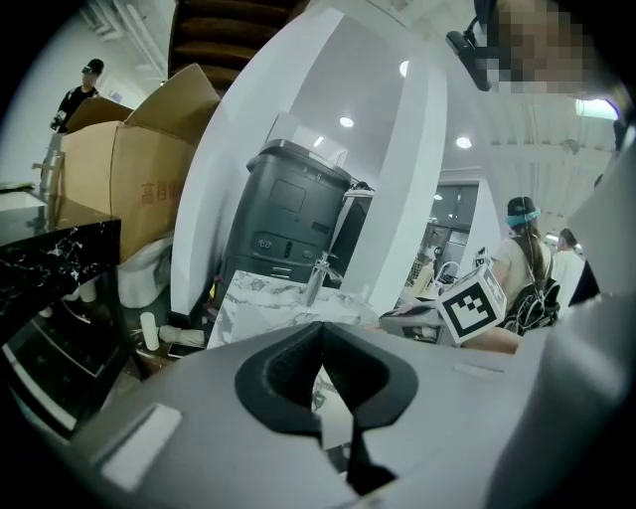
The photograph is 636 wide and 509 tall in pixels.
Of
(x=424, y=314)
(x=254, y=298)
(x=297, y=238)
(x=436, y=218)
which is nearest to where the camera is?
(x=424, y=314)

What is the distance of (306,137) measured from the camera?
442.5 cm

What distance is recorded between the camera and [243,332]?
34.9 centimetres

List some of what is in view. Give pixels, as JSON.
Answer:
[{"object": "brown cardboard box", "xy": [130, 189]}]

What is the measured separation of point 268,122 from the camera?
3.591 ft

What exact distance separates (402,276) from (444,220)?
19.744ft

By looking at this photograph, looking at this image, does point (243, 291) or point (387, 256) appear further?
point (387, 256)

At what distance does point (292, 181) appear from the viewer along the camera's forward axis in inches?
25.65

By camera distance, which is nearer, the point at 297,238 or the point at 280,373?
the point at 280,373

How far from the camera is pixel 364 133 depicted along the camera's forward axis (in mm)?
4037

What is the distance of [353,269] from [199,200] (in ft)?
2.532

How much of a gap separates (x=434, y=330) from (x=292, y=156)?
753 mm

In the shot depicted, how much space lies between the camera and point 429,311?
192 mm

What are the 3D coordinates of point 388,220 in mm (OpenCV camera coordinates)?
(312, -146, 632)

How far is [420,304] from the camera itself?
23.7 centimetres

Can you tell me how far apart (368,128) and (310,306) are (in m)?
5.567

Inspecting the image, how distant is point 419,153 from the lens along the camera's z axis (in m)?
0.523

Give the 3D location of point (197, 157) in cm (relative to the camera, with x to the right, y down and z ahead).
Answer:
(-47.1, -37.0, 43.0)
